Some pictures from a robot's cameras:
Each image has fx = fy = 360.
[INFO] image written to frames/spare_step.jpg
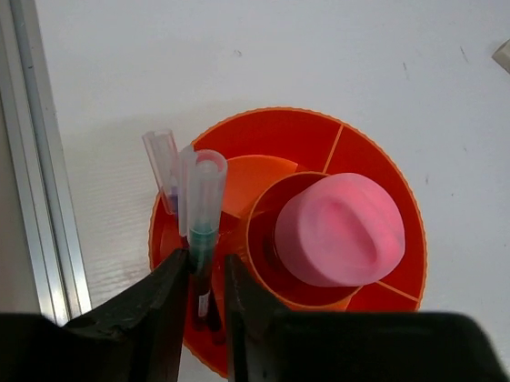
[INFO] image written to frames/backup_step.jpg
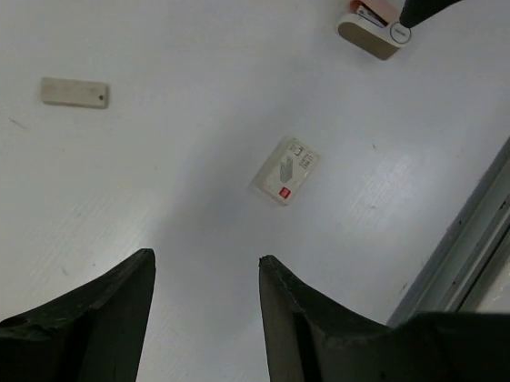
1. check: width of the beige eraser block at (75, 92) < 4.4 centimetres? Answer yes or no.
yes
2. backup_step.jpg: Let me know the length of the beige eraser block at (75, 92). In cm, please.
5.7 centimetres
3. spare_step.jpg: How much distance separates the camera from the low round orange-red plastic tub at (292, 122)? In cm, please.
20.5 centimetres
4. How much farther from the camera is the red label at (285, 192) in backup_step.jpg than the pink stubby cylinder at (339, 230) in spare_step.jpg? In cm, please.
19.6 centimetres
